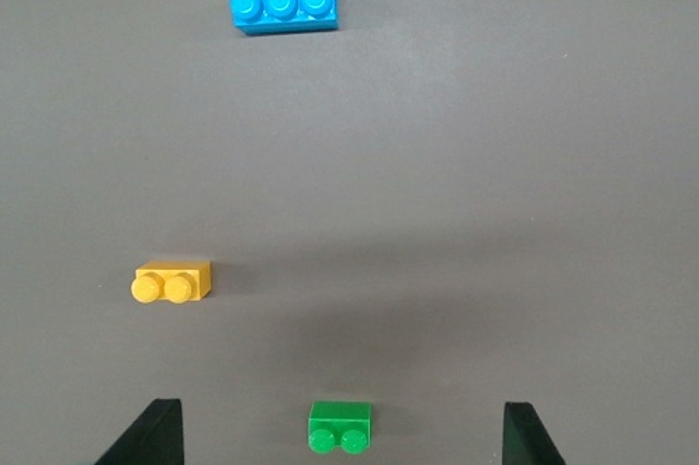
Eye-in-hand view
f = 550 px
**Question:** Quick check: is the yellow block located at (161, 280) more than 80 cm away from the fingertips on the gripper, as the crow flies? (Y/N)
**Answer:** N.

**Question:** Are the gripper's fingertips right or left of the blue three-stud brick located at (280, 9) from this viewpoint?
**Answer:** right

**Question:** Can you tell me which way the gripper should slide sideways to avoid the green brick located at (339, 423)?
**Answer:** right

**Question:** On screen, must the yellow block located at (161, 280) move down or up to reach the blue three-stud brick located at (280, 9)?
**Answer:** up

